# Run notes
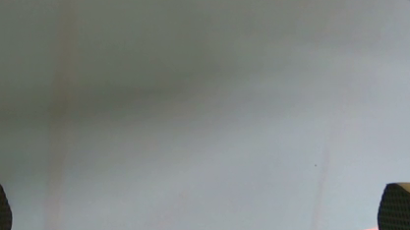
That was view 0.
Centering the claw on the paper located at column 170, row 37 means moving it 6mm left and 29mm up.
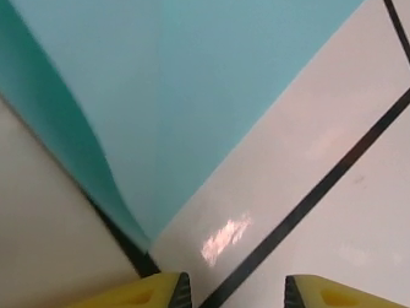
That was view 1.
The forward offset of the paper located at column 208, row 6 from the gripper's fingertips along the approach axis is 36mm.
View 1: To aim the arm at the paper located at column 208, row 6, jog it 6mm left and 47mm up.
